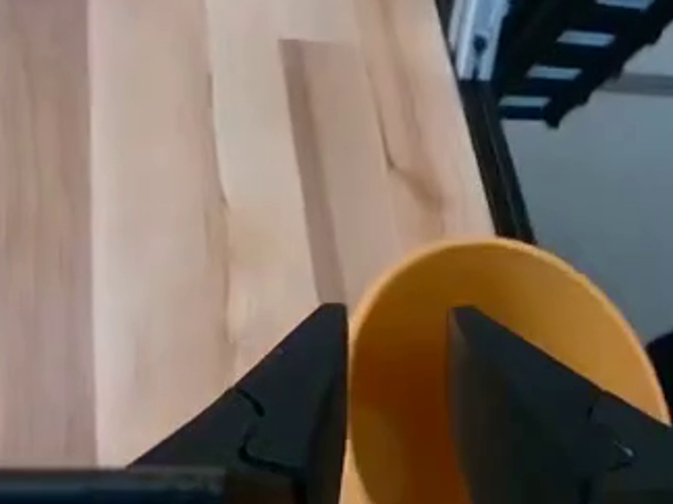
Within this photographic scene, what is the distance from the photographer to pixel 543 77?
52.3 cm

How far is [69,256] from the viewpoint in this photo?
0.845 feet

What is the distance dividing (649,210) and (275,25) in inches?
52.85

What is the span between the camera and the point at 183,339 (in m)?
0.26

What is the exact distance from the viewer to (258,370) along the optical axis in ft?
0.27

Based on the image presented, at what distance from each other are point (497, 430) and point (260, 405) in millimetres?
31

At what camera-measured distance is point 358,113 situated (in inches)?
12.82

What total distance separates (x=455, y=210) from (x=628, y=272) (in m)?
1.19

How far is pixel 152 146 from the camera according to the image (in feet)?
0.94

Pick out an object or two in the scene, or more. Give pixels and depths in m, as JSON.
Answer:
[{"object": "orange cup", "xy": [590, 328], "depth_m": 0.160}]

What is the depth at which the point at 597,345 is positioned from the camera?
15.9cm

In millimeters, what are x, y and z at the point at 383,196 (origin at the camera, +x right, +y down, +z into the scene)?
(22, -26, 311)

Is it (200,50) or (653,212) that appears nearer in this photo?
(200,50)

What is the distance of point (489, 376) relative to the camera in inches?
3.38

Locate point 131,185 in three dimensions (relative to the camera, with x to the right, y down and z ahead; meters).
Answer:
(-0.084, -0.027, 0.276)

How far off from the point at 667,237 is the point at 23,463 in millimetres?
1482

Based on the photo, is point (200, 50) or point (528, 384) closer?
point (528, 384)

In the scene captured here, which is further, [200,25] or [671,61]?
[671,61]
